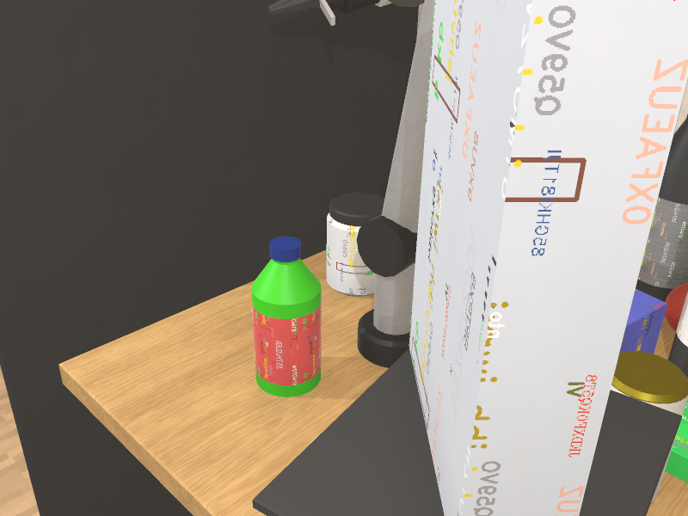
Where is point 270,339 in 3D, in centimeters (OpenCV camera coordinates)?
(-7.2, 8.0, 67.9)

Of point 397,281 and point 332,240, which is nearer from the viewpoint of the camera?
point 397,281

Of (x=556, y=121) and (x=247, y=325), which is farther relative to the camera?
(x=247, y=325)

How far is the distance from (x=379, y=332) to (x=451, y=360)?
40.4 cm

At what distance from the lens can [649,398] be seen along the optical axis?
530mm

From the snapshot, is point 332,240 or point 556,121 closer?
point 556,121

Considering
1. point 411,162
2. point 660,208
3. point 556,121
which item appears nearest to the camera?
point 556,121

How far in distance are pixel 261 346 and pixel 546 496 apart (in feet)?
1.345

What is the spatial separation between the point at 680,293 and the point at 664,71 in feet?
2.109

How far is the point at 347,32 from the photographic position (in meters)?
1.116

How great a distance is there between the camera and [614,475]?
0.400 m

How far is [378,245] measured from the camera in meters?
0.698

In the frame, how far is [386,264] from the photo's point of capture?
70.0 cm

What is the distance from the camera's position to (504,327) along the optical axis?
27.7 cm

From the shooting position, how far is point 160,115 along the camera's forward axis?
92.8cm

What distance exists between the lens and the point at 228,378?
0.734 metres

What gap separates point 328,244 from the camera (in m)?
0.874

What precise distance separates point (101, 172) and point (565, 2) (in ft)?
2.551

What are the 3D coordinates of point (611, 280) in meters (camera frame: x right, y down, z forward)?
(0.104, 0.009, 0.269)

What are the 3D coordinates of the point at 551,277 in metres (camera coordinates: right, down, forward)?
(0.080, 0.007, 0.267)

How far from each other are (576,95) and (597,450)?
262mm

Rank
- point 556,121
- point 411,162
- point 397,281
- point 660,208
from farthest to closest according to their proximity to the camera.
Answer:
1. point 660,208
2. point 397,281
3. point 411,162
4. point 556,121

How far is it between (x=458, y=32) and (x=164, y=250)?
755 mm
